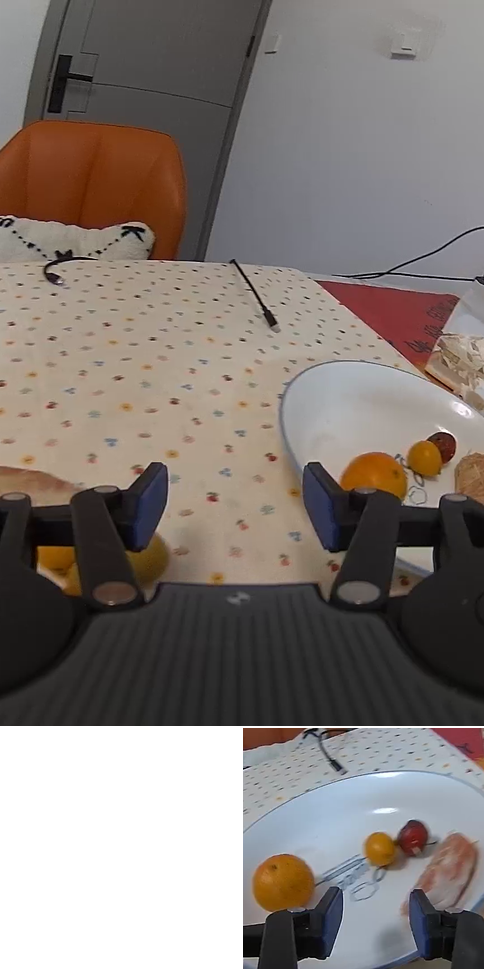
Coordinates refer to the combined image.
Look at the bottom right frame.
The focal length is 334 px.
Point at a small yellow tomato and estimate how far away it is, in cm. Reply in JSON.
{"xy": [378, 848], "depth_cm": 22.9}
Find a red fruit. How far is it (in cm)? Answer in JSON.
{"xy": [413, 833], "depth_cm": 23.1}
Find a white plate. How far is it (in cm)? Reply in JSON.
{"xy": [294, 824], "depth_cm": 28.9}
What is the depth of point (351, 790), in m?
0.300
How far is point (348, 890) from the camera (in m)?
0.229
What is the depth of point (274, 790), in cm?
44.7
